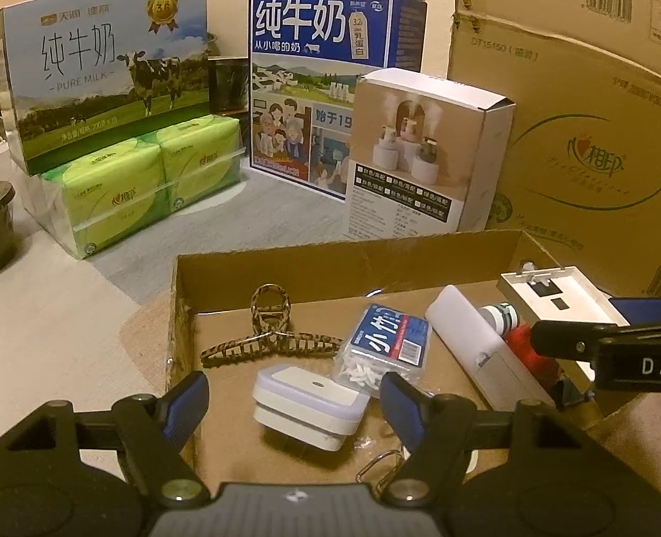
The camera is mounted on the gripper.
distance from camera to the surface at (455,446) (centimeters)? Roughly 7.5 centimeters.
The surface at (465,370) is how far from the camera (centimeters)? Roughly 29.6 centimeters.
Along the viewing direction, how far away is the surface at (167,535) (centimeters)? Roughly 4.4 centimeters.
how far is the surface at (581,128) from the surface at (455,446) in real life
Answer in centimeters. Roughly 41.4 centimeters.
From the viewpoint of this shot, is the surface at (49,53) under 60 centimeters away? Yes.
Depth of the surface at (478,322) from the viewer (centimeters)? Roughly 29.1 centimeters.
